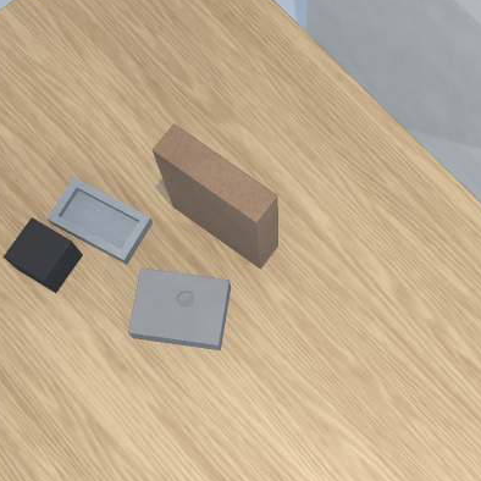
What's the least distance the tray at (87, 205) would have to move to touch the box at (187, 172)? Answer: 0.9 inches.
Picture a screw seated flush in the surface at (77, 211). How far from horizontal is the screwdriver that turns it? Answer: 90 degrees.
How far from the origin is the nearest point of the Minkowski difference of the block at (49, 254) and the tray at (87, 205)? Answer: 0.4 inches.
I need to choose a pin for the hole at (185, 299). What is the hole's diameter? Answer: 0.6 inches.
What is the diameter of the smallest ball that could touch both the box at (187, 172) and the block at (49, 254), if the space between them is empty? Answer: 3.7 inches.
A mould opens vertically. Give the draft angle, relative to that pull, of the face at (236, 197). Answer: 89 degrees.
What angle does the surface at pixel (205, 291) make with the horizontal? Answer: 0 degrees.
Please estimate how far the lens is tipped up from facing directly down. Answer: 18 degrees.
